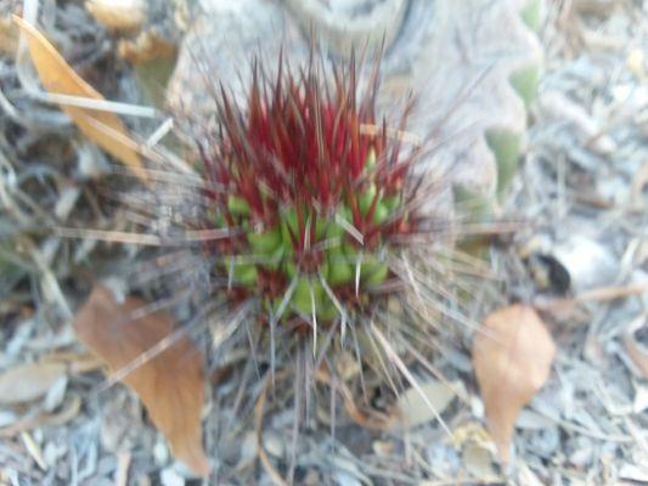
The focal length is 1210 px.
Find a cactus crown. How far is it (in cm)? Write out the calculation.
Position in the image: (305, 193)
Endpoints: (303, 69), (310, 322)
Size in pixels = √((310 − 303)² + (322 − 69)²) = 253 px
True size ≈ 6.5 cm
Depth = focal length × true size / size in pixels = 1210 × 6.5 / 253 = 31.1 cm
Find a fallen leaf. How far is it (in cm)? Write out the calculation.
Position in the image: (155, 374)
Endpoints: (94, 289), (208, 469)
Size in pixels = √((208 − 94)² + (469 − 289)²) = 213 px
True size ≈ 6.4 cm
Depth = focal length × true size / size in pixels = 1210 × 6.4 / 213 = 36.4 cm
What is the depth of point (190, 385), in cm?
36.7
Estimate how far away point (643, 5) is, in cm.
45.6
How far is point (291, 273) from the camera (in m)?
0.315
